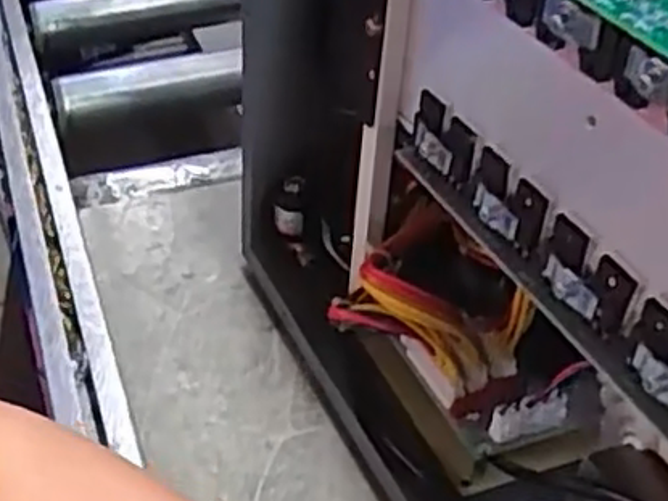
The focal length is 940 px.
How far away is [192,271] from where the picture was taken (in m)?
0.557

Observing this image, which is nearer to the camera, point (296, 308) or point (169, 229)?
point (296, 308)

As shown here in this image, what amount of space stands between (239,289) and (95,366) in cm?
9.7

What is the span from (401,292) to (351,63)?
0.354 feet

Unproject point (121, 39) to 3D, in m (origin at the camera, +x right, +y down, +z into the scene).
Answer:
(-0.206, -0.205, 0.896)

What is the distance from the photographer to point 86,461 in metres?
0.309

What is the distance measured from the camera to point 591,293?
33.6 cm

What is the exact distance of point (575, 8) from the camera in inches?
11.92

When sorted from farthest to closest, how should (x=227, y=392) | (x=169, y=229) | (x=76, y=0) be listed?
1. (x=76, y=0)
2. (x=169, y=229)
3. (x=227, y=392)

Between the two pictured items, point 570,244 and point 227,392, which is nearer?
point 570,244

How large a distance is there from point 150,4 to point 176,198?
1.058 feet

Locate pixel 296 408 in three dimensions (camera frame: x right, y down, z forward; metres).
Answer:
(-0.019, 0.081, 0.482)

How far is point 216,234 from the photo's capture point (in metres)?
0.579

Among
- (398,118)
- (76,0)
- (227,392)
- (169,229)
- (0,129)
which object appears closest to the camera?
(398,118)

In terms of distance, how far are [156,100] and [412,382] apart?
1.307ft

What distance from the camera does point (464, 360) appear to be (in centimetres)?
45.5

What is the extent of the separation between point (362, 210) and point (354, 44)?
89 millimetres

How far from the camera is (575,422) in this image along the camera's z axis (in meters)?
0.453

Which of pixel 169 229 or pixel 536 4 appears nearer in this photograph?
pixel 536 4

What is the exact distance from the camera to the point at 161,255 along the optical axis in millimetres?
568

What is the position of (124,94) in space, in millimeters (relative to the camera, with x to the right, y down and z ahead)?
(-175, -132, 774)

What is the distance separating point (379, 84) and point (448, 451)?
0.578 feet

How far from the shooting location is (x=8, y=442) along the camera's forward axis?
0.982ft
